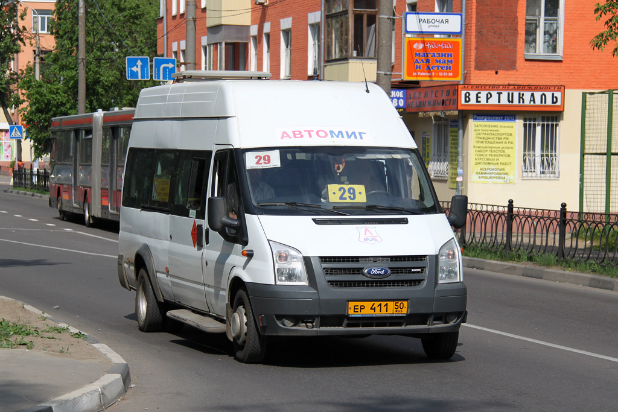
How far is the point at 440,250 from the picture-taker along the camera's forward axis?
8430mm

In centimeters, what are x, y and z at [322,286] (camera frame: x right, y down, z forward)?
(11, 64, 812)

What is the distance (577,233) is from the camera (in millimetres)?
16906

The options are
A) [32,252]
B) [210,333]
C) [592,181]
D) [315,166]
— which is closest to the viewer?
[315,166]

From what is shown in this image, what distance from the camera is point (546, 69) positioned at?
86.3 ft

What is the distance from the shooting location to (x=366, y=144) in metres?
9.20

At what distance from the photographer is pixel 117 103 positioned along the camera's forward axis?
2064 inches

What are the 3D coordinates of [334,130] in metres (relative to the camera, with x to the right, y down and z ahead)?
(0.23, -0.68, 9.21)

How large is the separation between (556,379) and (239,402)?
2650mm

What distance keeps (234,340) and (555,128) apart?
19.4 m

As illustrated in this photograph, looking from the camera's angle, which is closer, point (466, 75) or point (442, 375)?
point (442, 375)

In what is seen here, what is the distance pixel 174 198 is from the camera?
10328mm

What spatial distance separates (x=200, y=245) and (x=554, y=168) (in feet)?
61.4

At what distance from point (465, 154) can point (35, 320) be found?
17.3 m

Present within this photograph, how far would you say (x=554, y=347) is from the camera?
984 centimetres

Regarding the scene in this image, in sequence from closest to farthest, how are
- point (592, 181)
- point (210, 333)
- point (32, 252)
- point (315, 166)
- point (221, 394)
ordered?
point (221, 394) → point (315, 166) → point (210, 333) → point (32, 252) → point (592, 181)

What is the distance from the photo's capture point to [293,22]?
36.6 m

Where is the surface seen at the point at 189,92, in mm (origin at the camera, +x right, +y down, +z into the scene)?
(-1216, -1151, 10305)

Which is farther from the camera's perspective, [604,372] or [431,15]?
[431,15]

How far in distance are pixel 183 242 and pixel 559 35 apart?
18.8 metres

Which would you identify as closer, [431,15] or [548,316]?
[548,316]

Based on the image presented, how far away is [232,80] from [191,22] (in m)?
18.0

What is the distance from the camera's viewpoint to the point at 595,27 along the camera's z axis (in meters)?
26.5
